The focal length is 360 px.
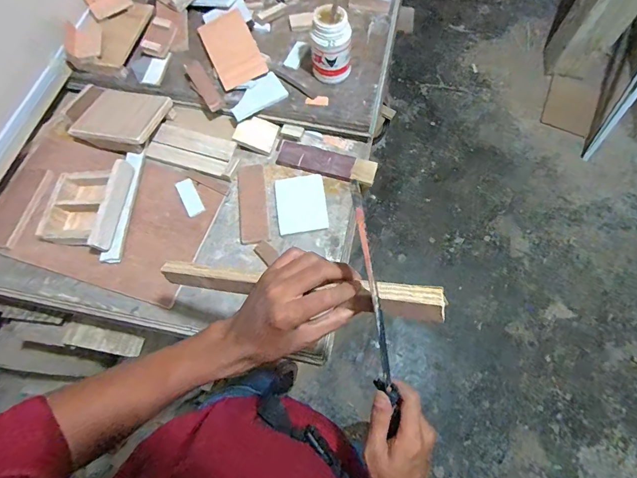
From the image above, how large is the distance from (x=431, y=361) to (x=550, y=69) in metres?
1.553

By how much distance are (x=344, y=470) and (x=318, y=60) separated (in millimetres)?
669

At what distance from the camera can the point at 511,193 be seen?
1.505 m

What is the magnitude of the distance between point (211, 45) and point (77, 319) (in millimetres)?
648

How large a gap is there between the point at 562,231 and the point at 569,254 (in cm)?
10.3

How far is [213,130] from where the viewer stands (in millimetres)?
774

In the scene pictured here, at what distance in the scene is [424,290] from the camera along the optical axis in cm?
31.1

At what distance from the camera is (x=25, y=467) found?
12.23 inches

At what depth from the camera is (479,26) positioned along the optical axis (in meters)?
1.891

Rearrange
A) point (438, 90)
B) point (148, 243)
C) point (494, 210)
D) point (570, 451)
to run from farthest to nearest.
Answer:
1. point (438, 90)
2. point (494, 210)
3. point (570, 451)
4. point (148, 243)

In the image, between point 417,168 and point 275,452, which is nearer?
point 275,452

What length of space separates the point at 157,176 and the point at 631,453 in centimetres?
169.7

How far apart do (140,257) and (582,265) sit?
1591mm

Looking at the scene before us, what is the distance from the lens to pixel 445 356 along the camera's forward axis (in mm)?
1349

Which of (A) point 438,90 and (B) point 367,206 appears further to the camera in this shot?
(A) point 438,90

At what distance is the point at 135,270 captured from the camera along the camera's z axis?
0.686m

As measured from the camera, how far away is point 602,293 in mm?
1377

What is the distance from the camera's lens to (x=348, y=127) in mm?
717

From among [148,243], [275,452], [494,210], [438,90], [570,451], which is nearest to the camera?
[275,452]

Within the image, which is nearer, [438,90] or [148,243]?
[148,243]

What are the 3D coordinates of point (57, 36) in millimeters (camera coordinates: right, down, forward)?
(-516, -405, 732)

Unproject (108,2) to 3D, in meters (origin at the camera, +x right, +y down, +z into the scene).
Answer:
(-0.451, -0.515, 0.783)

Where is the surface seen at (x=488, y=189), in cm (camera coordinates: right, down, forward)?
(75.1, -22.1, 153.7)
